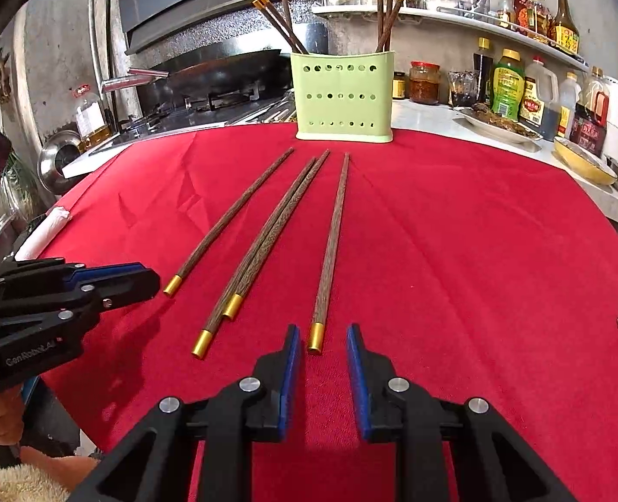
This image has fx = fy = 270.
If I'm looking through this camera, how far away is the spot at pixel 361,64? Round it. 28 cm
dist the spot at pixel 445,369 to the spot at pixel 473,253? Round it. 10 cm
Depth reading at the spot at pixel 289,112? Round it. 54 cm
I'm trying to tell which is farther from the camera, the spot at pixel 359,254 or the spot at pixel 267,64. The spot at pixel 267,64
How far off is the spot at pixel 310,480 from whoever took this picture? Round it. 8 cm
